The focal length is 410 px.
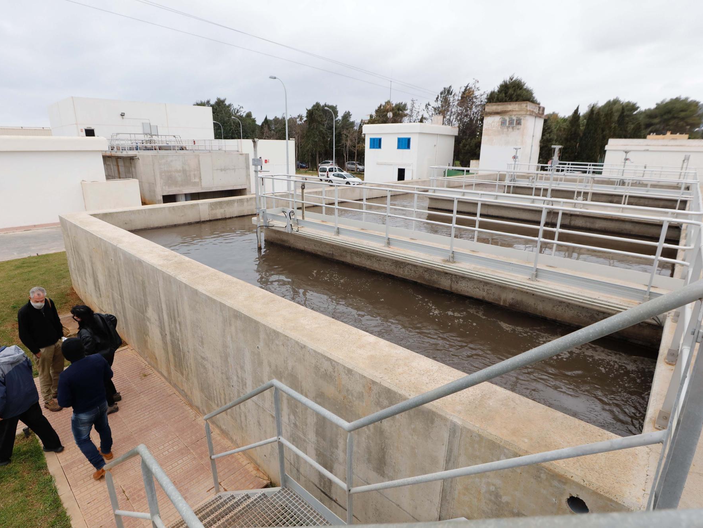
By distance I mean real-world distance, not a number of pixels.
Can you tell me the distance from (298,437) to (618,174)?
1184 inches

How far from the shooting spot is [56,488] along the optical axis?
4.56 metres

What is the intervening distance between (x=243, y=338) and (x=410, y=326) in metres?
2.93

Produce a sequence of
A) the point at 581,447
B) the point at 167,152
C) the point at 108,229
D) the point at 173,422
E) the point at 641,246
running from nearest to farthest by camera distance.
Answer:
the point at 581,447 → the point at 173,422 → the point at 108,229 → the point at 641,246 → the point at 167,152

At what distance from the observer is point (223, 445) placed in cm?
562

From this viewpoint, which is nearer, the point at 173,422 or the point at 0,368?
the point at 0,368

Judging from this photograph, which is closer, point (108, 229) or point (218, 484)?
point (218, 484)

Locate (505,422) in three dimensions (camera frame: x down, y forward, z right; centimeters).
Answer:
(110, 292, 107)

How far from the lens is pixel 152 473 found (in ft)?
7.16

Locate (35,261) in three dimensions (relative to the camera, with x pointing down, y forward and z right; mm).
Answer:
(-88, 12492, -9853)

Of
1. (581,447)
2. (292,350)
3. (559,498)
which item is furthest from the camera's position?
(292,350)

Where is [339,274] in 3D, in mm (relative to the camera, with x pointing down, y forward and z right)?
(240, 9332, -290)

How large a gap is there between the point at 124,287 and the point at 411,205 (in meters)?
11.5

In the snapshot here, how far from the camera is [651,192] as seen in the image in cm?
1600

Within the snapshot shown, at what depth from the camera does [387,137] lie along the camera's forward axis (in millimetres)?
32911

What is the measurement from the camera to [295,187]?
430 inches

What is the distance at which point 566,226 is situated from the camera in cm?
1424

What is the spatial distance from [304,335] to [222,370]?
1809 mm

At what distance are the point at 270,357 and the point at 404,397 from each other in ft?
6.06

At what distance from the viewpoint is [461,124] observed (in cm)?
5120

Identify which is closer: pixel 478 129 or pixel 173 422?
pixel 173 422

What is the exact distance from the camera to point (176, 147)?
2732 centimetres

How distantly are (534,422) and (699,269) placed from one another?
2.49 meters
